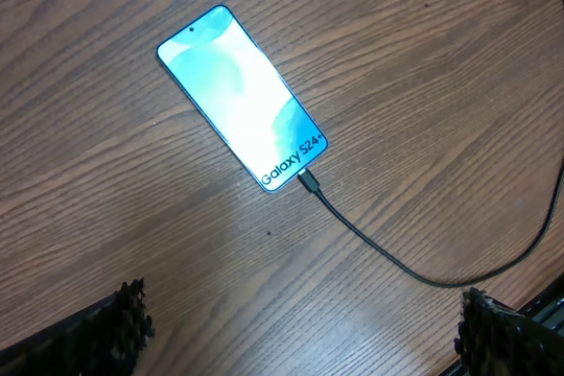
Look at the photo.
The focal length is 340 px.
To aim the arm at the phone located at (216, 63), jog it 3.1 inches to the left and 1.6 inches up.
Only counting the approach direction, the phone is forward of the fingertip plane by 9.4 inches.
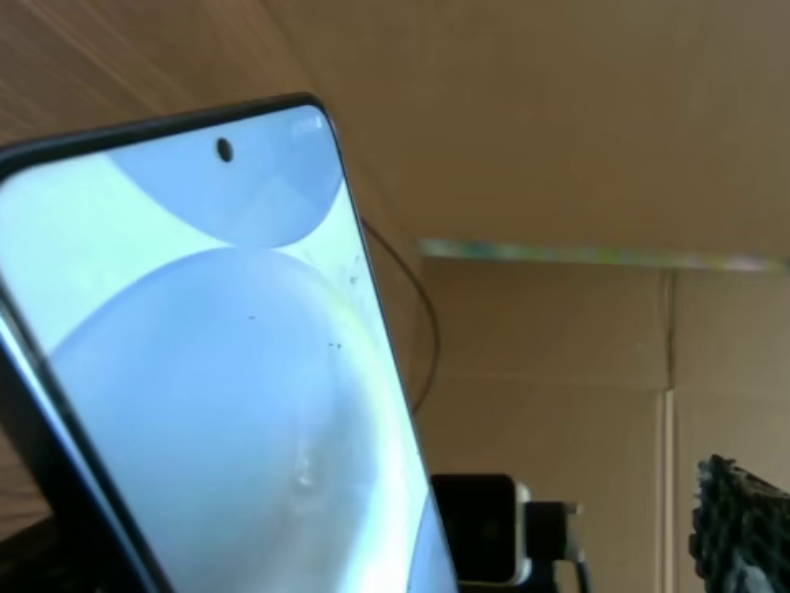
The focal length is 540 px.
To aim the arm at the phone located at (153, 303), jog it 1.3 inches to the left and 1.7 inches up.
